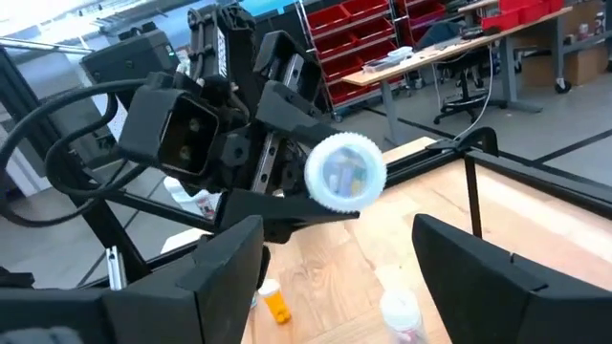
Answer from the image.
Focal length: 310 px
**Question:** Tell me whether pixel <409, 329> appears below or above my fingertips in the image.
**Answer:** Below

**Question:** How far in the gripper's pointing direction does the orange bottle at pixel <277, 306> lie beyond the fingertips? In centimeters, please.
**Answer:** 22.8 cm

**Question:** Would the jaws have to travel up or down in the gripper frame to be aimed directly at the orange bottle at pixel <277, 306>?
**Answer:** Down

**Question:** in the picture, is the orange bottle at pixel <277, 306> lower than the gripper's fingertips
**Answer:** Yes

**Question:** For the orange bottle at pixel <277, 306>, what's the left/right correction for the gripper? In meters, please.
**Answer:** Left: 0.051 m

